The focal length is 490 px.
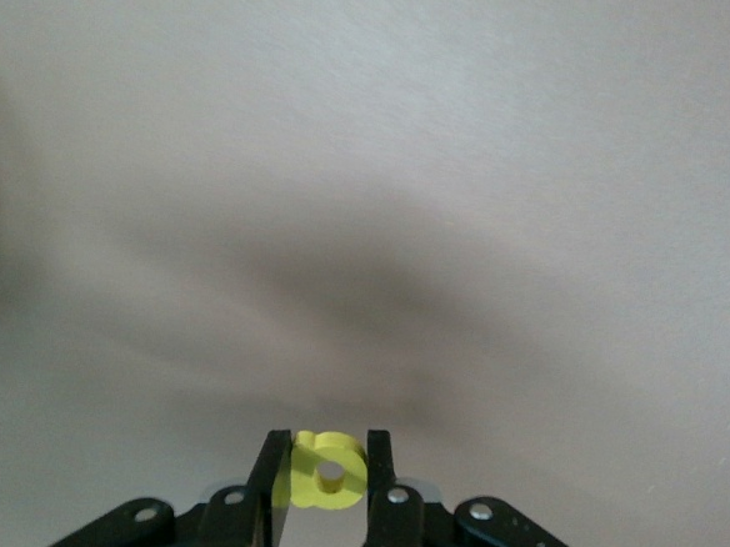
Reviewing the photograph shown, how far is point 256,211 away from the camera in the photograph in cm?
20.1

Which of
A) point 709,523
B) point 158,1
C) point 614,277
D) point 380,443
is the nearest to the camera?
point 380,443

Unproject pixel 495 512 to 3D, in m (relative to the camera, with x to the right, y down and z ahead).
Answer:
(0.029, 0.054, 0.108)

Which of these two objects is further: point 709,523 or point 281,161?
point 709,523

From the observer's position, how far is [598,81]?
18.6 centimetres

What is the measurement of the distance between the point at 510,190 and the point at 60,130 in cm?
18.5

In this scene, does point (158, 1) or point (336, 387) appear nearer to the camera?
point (158, 1)

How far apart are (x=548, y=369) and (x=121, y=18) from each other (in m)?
0.227

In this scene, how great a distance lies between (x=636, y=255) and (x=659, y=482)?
0.111m

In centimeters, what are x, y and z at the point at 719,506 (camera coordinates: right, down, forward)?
(16.6, 10.9, 22.8)

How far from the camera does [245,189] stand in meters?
0.199

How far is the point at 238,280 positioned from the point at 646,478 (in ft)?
0.685

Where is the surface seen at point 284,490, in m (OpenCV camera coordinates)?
(-0.025, 0.067, 0.148)

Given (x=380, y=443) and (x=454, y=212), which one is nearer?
(x=380, y=443)

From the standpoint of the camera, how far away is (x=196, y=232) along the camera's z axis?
0.204m

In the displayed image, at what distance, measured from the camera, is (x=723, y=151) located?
0.191m

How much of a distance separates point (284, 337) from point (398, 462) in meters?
0.080

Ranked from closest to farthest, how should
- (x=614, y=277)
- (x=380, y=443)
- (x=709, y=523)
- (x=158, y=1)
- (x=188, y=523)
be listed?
1. (x=188, y=523)
2. (x=380, y=443)
3. (x=158, y=1)
4. (x=614, y=277)
5. (x=709, y=523)

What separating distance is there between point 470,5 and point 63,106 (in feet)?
0.543

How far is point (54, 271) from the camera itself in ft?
0.688

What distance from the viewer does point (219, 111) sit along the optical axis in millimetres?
192

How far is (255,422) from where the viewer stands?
0.736ft

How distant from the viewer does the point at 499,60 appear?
185 mm
